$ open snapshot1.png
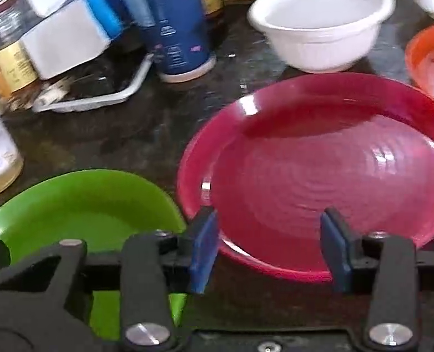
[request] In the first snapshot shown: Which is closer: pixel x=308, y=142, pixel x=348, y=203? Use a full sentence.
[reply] Between pixel x=308, y=142 and pixel x=348, y=203, the lens is nearest to pixel x=348, y=203.
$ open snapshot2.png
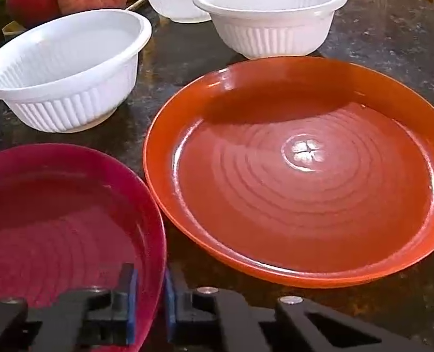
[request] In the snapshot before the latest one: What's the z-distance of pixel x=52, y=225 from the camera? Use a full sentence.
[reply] The estimated depth of pixel x=52, y=225 from the camera is 302 mm.
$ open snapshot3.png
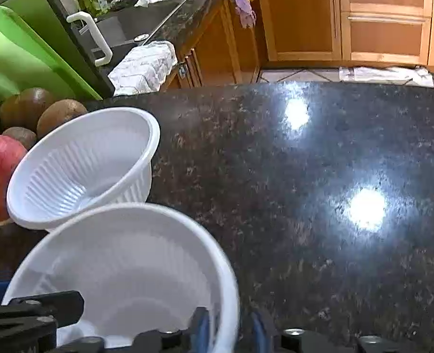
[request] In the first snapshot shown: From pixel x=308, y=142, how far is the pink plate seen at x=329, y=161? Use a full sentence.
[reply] The 3D distance between pixel x=308, y=142 and the pink plate seen at x=329, y=161 comes to 26 mm.
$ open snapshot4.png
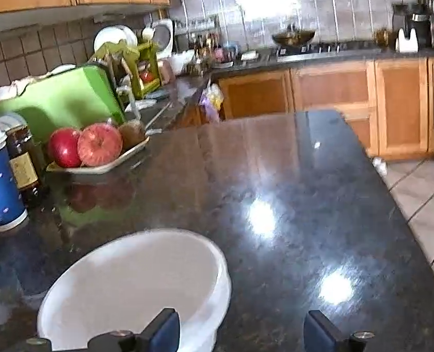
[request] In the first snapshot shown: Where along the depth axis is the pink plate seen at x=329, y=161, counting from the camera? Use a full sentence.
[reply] The camera's distance to the pink plate seen at x=329, y=161 comes out to 282 mm.
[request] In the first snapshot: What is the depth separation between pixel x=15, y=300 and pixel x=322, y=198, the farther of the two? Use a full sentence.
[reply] Seen from the camera, pixel x=322, y=198 lies further off than pixel x=15, y=300 by about 194 mm.
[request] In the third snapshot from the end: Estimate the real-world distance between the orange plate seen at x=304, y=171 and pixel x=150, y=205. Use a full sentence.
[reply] The segment joining the orange plate seen at x=304, y=171 and pixel x=150, y=205 has a length of 98 mm.
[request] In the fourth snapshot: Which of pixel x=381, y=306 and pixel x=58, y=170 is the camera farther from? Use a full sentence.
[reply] Depth comparison of pixel x=381, y=306 and pixel x=58, y=170: the farther is pixel x=58, y=170.
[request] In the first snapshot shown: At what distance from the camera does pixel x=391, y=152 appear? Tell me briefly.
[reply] Measured from the camera, pixel x=391, y=152 is 271 mm away.
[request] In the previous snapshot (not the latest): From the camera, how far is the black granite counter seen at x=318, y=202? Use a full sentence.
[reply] The estimated depth of the black granite counter seen at x=318, y=202 from the camera is 245 mm.
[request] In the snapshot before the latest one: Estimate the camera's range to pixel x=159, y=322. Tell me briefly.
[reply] From the lens, pixel x=159, y=322 is about 176 mm away.
